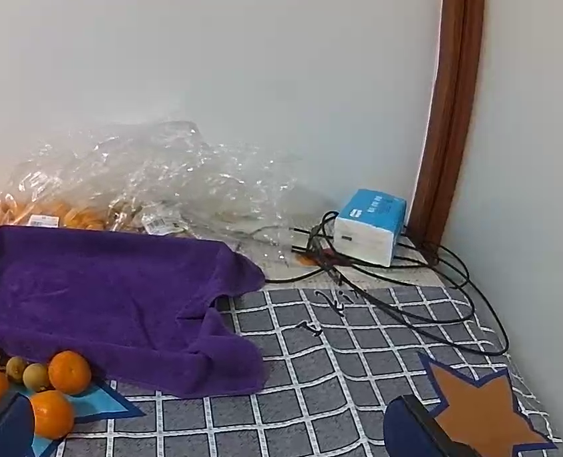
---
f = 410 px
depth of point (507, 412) about 35.9 centimetres
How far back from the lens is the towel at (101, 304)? about 42.9 centimetres
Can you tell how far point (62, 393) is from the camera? about 30.7 centimetres
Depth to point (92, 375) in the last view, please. about 34.0 centimetres
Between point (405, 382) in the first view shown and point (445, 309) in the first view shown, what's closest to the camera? point (405, 382) in the first view shown
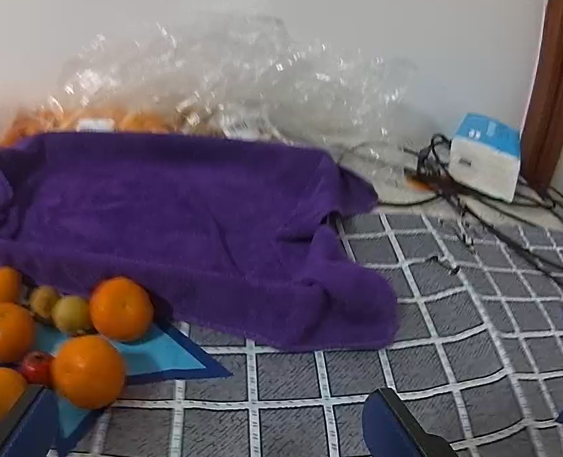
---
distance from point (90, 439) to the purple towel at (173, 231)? about 18.9 centimetres
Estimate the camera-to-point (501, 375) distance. about 23.3 centimetres
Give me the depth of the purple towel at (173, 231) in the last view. about 33.4 centimetres
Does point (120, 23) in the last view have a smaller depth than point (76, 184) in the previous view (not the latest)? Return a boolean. true
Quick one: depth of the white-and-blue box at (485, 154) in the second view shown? about 44.0 centimetres
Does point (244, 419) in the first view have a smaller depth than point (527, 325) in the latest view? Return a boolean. false
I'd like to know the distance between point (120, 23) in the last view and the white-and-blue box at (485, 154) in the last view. about 48.7 centimetres
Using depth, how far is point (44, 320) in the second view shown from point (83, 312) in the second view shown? about 3.4 centimetres
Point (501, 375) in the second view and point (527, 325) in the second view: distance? about 7.6 centimetres
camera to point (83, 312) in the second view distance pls about 23.5 centimetres
